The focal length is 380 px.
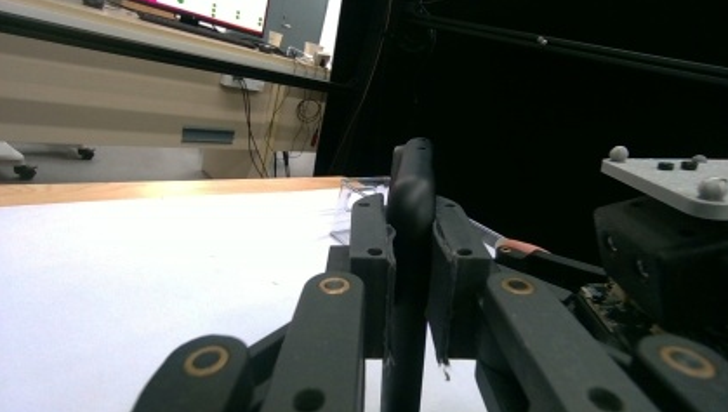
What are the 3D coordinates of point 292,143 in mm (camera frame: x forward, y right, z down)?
(1813, -342, -300)

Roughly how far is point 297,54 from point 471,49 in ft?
2.847

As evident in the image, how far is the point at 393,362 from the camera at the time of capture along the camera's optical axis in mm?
109

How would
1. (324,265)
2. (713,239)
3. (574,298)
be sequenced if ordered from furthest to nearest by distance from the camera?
(324,265)
(574,298)
(713,239)

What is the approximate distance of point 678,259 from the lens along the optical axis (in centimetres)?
11.3

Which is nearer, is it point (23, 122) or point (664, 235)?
point (664, 235)

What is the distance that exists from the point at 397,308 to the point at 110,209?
0.398 meters

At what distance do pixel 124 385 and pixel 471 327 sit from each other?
0.229 m

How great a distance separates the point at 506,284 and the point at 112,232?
0.388 metres

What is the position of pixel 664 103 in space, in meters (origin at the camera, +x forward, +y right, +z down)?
(0.952, 0.769, -0.262)

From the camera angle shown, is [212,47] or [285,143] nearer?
[212,47]

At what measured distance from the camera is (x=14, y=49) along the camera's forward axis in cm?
105.0

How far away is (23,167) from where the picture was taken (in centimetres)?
154.9

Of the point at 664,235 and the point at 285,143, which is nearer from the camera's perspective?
the point at 664,235

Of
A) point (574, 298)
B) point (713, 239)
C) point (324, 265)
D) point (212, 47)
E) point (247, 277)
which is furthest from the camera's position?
point (212, 47)

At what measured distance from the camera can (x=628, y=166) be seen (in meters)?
0.134

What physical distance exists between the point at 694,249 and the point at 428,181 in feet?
0.271

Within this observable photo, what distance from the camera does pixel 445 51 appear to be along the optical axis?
1.433 metres

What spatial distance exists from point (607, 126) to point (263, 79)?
3.436 feet

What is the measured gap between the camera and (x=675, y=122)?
0.942 metres

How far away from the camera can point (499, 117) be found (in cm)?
128.2

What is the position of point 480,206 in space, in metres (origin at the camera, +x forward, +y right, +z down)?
(1.356, 0.419, 0.000)

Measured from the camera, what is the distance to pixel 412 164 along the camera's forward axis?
115 millimetres
